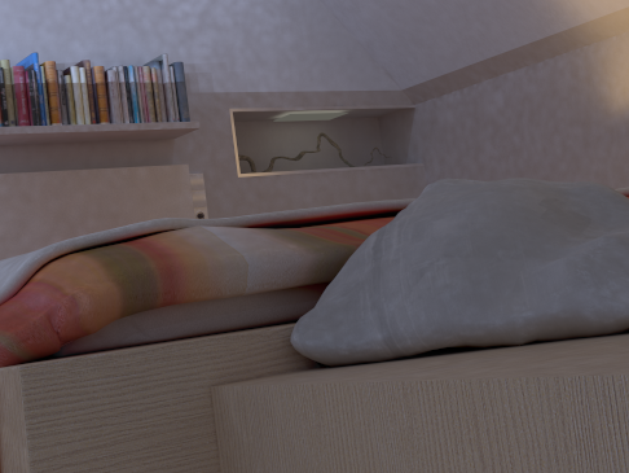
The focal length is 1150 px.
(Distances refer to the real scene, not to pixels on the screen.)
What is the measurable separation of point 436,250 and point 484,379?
0.44 meters

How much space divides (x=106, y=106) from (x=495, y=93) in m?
1.72

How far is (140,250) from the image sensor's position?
1.40 metres

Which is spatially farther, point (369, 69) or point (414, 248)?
point (369, 69)

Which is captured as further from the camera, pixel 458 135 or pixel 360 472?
pixel 458 135

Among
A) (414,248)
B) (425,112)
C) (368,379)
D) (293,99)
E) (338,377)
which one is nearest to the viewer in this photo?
(368,379)

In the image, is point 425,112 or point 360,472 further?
point 425,112

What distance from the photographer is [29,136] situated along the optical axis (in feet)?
13.8

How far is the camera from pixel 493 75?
4.99m

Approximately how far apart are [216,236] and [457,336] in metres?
0.37

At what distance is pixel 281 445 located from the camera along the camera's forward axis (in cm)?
118

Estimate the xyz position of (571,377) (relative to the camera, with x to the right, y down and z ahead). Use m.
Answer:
(0.19, 0.10, 0.84)

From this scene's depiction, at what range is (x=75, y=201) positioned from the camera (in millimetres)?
4354

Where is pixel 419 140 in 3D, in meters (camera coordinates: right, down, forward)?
(0.50, -0.46, 5.46)

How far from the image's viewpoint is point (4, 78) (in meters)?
4.18

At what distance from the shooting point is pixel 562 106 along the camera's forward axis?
15.4 feet

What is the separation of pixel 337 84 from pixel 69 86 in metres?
1.40

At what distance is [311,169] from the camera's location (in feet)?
17.9

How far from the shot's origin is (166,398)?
1264 mm

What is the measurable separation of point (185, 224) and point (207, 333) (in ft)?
0.52

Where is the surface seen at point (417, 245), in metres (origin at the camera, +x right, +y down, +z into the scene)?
(0.12, 0.01, 1.38)

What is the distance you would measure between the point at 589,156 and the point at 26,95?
2.21m

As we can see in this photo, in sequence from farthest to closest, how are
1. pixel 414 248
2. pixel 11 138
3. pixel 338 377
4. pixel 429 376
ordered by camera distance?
1. pixel 11 138
2. pixel 414 248
3. pixel 338 377
4. pixel 429 376
